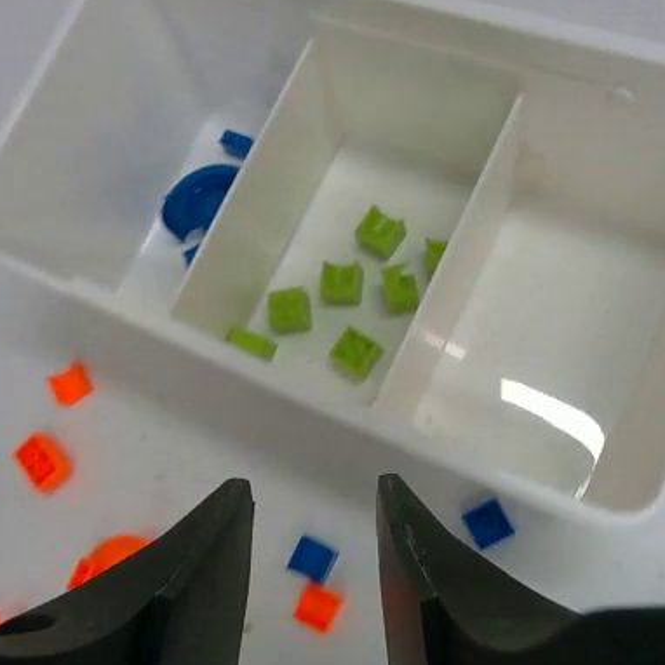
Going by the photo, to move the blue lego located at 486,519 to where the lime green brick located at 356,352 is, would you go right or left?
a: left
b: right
a
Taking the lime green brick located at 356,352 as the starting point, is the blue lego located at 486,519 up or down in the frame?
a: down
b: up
a
